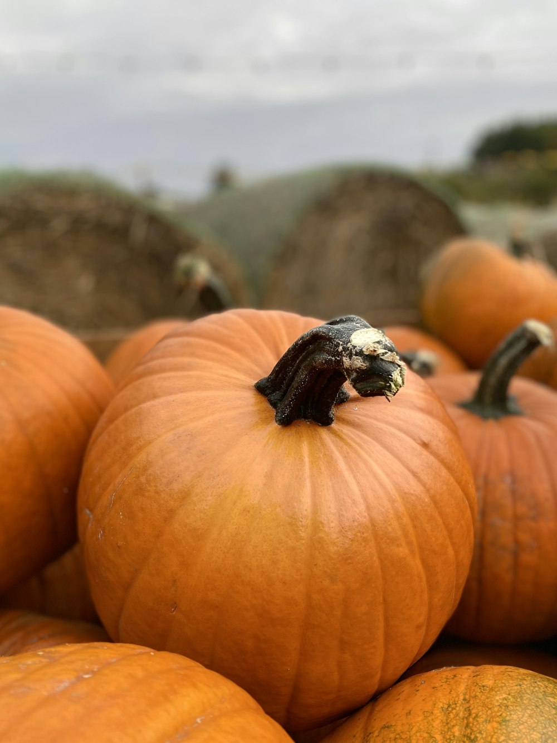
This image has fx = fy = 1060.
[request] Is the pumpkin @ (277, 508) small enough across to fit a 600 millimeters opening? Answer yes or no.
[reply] Yes
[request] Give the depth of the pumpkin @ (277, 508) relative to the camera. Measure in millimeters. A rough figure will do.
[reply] 669 millimeters
